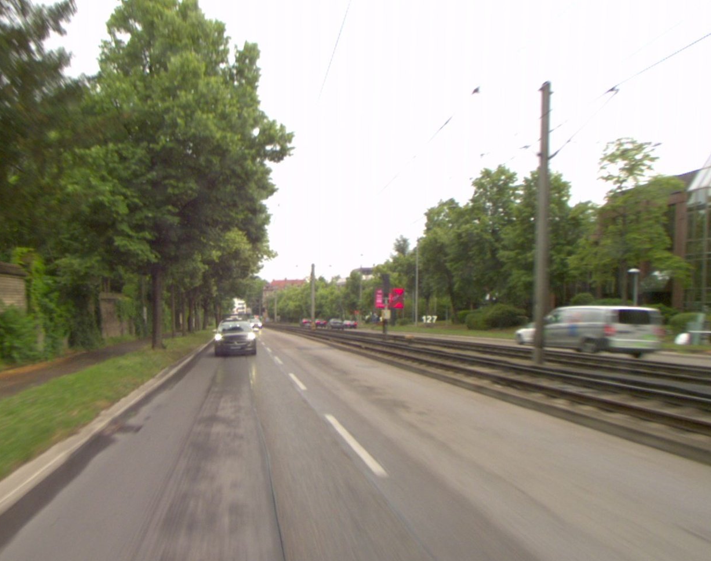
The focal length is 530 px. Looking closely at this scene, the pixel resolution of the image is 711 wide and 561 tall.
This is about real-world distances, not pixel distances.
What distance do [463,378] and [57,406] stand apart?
374 inches

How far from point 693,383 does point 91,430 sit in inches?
522

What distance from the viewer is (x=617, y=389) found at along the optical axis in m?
12.2

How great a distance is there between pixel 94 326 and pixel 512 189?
42998 mm

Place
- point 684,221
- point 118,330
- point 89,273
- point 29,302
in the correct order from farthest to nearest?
point 684,221
point 118,330
point 89,273
point 29,302

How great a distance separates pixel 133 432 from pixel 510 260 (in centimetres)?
4907

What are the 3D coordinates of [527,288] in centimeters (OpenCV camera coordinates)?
(1295, 85, 4659)

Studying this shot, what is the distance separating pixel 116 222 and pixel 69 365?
455cm

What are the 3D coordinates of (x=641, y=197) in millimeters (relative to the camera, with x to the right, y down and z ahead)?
(17419, -5080, 39314)

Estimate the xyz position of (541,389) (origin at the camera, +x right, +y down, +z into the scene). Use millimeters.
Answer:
(3886, 2447, 12697)

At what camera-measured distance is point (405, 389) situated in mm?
12217

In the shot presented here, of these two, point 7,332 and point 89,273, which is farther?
point 89,273

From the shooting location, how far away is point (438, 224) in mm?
64119

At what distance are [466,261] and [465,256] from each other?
3.59ft

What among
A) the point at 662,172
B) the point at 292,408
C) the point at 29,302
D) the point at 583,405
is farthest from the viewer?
the point at 662,172

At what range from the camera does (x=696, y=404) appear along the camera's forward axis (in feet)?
33.6

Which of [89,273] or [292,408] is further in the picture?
[89,273]

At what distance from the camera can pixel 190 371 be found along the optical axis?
1545 centimetres

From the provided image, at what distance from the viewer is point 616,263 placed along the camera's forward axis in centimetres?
4183

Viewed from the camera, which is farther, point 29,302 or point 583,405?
point 29,302

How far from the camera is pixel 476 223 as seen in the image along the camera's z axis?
5676 centimetres

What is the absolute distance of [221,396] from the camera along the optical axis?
10.5m

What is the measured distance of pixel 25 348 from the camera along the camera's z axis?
489 inches
